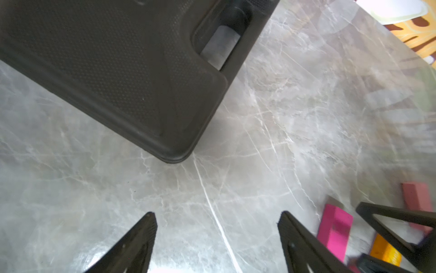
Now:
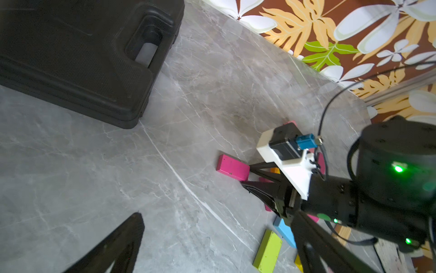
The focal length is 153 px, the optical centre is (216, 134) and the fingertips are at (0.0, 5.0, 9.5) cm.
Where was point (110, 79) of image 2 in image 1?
[157, 90]
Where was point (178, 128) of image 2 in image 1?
[241, 165]
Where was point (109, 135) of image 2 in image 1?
[147, 162]
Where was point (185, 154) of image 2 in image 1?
[244, 211]
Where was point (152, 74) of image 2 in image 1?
[226, 84]
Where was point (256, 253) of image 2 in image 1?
out of view
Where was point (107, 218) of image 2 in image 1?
out of view
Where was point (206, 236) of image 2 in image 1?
out of view
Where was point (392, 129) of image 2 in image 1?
out of view
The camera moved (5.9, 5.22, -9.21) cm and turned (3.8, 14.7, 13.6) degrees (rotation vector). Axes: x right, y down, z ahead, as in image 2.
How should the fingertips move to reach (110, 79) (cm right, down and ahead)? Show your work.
Same point in image 1: (157, 90)
Lens distortion: small
Without the rotation = (157, 90) rotated by (-3.8, -14.7, -13.6) degrees = (98, 117)
Parallax in y = 117 - 79 = 38 px
Pixels from centre = 117 - 134 = -17 px
Depth = (focal length * move down - pixels from centre * move ahead) / parallax = (153 * 5.22 - (-17) * (-9.21)) / 38 = (798.66 - 156.57) / 38 = 642.09 / 38 = 16.9 cm
Right of the camera ≈ -11.8 cm
Down from the camera ≈ -5.7 cm
Offset = (right, down, depth) - fingertips = (-11.8, -5.7, 16.9) - (0.0, 5.0, 9.5) = (-11.8, -10.7, 7.4) cm
Would closing now pinch that exact spot? no
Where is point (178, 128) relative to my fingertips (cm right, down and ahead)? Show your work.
Same point in image 1: (241, 165)
Lens distortion: small
Without the rotation = (241, 165) rotated by (-3.8, -14.7, -13.6) degrees = (210, 173)
Parallax in y = 173 - 128 = 45 px
Pixels from centre = 173 - 134 = 39 px
Depth = (focal length * move down - pixels from centre * move ahead) / parallax = (153 * 5.22 - 39 * (-9.21)) / 45 = (798.66 - (-359.19)) / 45 = 1157.85 / 45 = 25.7 cm
Right of the camera = (x - centre x) * depth / focal length = (178 - 216) * 25.7 / 153 = -6.4 cm
Down from the camera = (y - centre y) * depth / focal length = (128 - 134) * 25.7 / 153 = -1.0 cm
Offset = (right, down, depth) - fingertips = (-6.4, -1.0, 25.7) - (0.0, 5.0, 9.5) = (-6.4, -6.0, 16.2) cm
Would closing now pinch that exact spot? no
